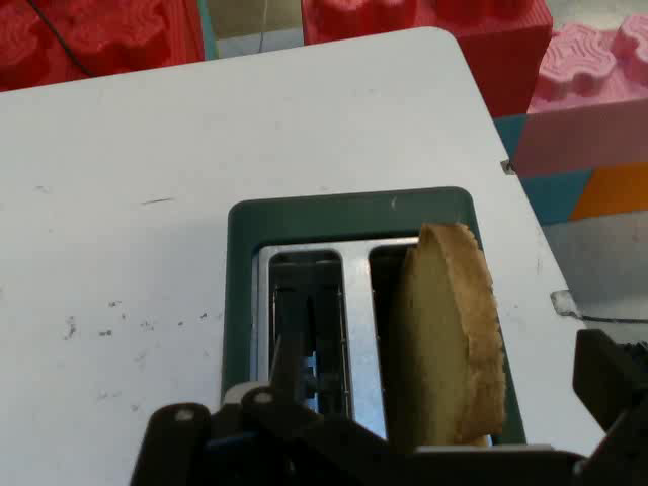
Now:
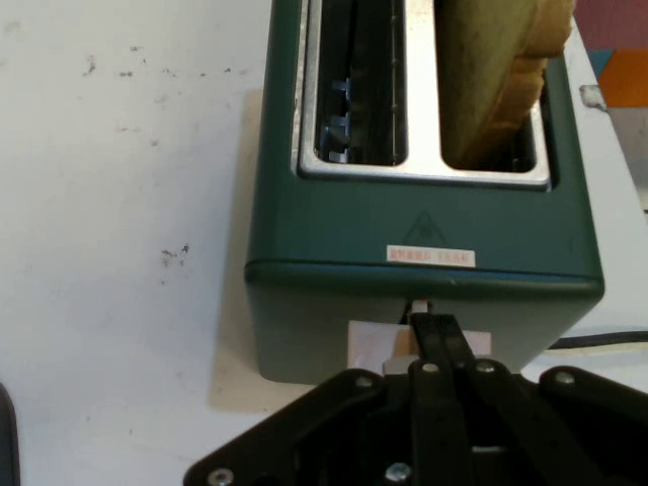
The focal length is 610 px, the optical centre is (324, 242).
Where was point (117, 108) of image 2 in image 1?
[98, 372]
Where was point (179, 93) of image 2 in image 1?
[158, 347]
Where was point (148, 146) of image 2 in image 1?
[129, 411]
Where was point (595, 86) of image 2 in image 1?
[566, 291]
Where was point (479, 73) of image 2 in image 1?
[429, 411]
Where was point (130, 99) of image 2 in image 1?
[109, 360]
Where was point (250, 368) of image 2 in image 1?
out of view
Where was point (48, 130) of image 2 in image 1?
[30, 405]
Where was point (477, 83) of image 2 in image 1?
[428, 421]
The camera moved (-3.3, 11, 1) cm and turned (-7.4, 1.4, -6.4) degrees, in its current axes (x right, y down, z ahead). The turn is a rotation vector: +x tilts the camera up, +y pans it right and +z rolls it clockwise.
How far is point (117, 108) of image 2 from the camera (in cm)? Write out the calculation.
In image 1: (98, 372)
Lens distortion: small
With the camera's turn undone = (98, 372) rotated by (7.4, -1.4, 6.4) degrees = (76, 266)
Parallax in y = 266 − 108 = 158 px
Pixels from centre = 266 − 242 = 24 px
Depth = (focal length × move down − pixels from centre × move ahead) / parallax = (610 × 11 − 24 × 1) / 158 = (6710 − 24) / 158 = 6686 / 158 = 42.3 cm
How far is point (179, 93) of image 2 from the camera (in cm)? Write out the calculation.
In image 1: (158, 347)
Lens distortion: small
With the camera's turn undone = (158, 347) rotated by (7.4, -1.4, 6.4) degrees = (138, 248)
Parallax in y = 248 − 93 = 155 px
Pixels from centre = 248 − 242 = 6 px
Depth = (focal length × move down − pixels from centre × move ahead) / parallax = (610 × 11 − 6 × 1) / 155 = (6710 − 6) / 155 = 6704 / 155 = 43.3 cm
